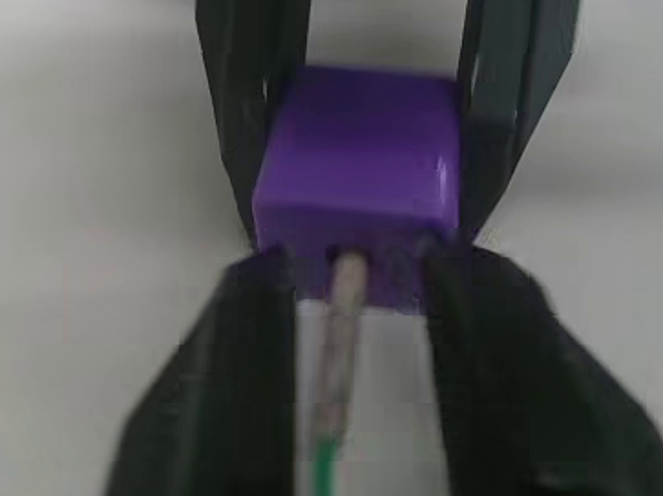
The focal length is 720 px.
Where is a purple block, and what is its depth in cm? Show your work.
Pixel: (358, 172)
Edge pixels: (257, 178), (457, 198)
Size in the image = √((457 − 257)² + (198 − 178)²) = 201 px
True size ≈ 3.0 cm
Depth = focal length × true size / size in the image = 720 × 3.0 / 201 = 10.7 cm
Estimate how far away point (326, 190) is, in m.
0.11
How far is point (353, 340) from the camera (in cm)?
10.6
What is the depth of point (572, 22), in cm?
10.6
